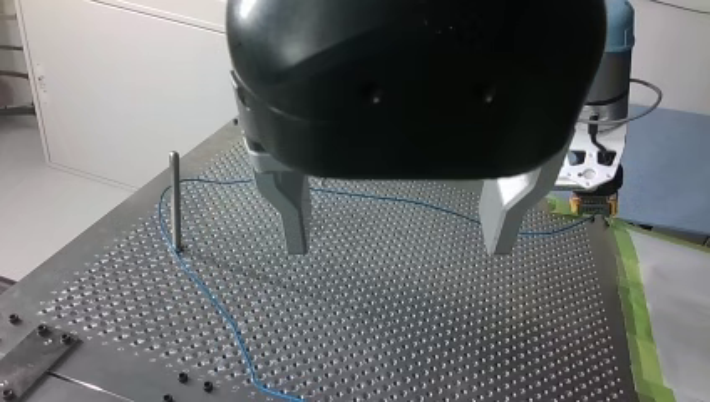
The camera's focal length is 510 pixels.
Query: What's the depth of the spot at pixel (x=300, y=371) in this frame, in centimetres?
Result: 59.9 cm
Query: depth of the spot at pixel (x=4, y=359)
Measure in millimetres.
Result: 537 mm
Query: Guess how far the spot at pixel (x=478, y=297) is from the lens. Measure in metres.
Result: 0.766 m
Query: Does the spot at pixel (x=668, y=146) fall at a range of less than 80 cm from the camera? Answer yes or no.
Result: No
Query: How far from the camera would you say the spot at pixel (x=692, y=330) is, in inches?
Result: 31.5 in
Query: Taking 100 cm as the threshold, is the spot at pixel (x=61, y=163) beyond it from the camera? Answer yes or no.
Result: Yes
